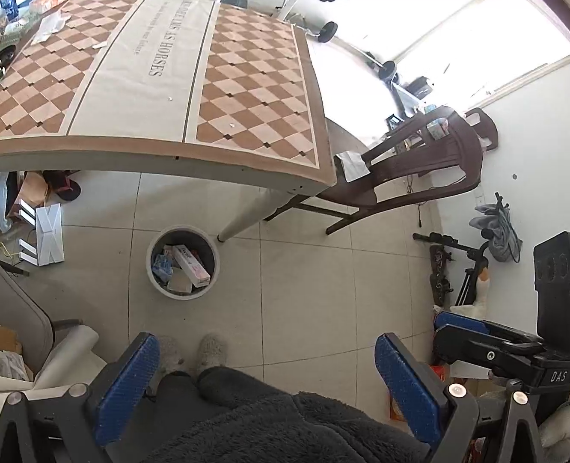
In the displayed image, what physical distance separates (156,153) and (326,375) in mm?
1261

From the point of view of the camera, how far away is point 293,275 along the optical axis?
125.3 cm

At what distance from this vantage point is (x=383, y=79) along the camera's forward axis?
8.254 ft

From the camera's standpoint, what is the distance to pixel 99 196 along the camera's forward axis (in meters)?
0.909

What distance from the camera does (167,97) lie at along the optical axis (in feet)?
1.350

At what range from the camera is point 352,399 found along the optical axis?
1229mm

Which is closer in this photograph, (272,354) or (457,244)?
(272,354)

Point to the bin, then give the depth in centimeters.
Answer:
(182, 268), 81.7 centimeters

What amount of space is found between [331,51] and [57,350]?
9.874 ft

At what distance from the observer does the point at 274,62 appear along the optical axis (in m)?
0.584

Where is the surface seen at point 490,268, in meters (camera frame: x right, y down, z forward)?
(1.442, 0.206, 1.401)

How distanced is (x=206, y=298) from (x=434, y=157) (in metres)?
1.107

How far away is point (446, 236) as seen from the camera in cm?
182.5

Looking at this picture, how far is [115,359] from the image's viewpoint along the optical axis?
2.510 ft

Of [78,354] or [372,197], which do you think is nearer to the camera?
[78,354]

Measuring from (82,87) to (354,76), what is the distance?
252.6cm

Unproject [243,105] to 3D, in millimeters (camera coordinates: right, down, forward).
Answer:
(-80, -260, 490)

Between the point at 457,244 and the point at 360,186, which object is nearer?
the point at 360,186
